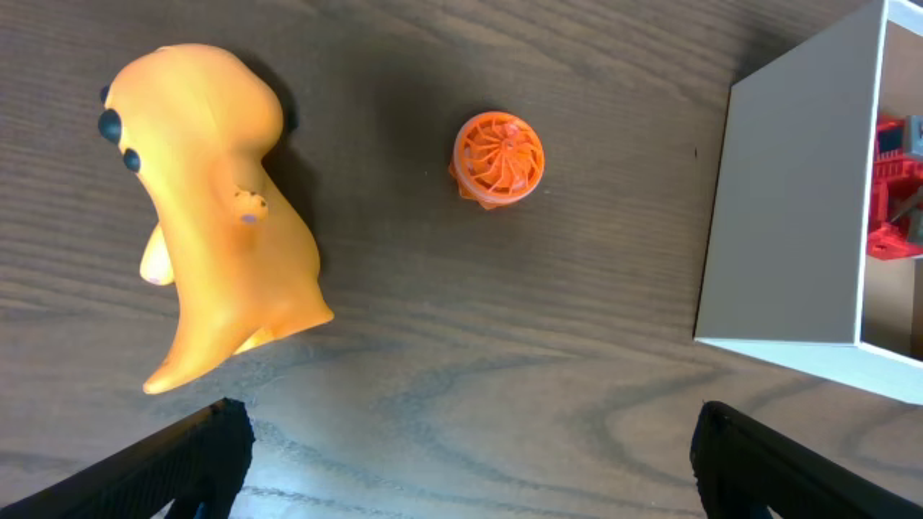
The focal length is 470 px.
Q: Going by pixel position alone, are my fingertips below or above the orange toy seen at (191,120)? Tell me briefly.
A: In the shot, the fingertips are below the orange toy seen at (191,120).
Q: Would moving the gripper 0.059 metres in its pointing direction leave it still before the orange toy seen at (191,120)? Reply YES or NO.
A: YES
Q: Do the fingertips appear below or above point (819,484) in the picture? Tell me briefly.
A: In the picture, the fingertips are above point (819,484).
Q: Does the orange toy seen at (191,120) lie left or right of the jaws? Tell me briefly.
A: The orange toy seen at (191,120) lies to the gripper's left.
